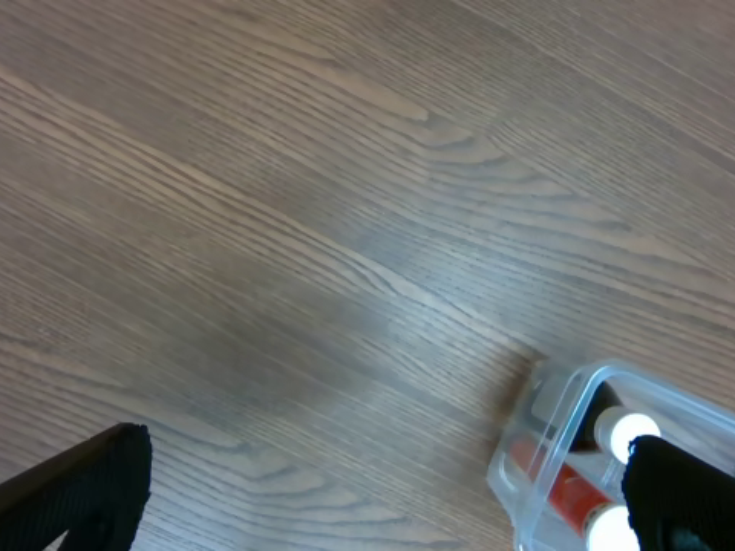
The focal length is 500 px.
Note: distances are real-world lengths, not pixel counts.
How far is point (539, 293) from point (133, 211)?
309 millimetres

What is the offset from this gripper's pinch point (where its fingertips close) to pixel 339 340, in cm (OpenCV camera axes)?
(-2.3, 1.4, 27.6)

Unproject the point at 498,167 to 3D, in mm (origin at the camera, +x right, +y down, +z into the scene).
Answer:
(102, -84, 384)

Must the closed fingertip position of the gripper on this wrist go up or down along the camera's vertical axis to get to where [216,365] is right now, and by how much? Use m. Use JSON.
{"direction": "down", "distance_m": 0.031}

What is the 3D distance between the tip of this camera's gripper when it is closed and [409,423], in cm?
29.1

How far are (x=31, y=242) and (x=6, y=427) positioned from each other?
0.427 ft

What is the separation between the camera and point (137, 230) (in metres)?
0.362

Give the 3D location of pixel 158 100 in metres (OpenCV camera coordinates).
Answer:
(-0.151, -0.127, 0.366)

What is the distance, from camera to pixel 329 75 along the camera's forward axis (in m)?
0.376

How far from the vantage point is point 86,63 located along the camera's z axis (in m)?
0.362

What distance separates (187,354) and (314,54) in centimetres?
24.1

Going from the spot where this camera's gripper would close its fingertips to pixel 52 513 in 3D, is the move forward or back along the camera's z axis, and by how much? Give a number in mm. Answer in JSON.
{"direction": "back", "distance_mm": 25}

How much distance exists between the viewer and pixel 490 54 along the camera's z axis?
0.387 metres

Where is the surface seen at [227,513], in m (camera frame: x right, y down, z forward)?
(-0.101, 0.173, 0.362)

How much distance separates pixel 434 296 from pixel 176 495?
0.774 feet

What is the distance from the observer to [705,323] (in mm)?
395

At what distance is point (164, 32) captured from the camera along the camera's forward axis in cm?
36.8

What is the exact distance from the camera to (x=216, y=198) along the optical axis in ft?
1.204

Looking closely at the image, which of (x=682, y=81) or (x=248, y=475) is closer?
(x=248, y=475)

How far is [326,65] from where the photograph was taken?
376mm

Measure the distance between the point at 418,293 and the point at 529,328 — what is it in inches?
3.60

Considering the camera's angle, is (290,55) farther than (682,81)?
No

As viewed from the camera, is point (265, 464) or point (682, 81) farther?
point (682, 81)

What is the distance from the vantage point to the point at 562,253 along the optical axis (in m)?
0.387

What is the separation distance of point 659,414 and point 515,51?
12.34 inches
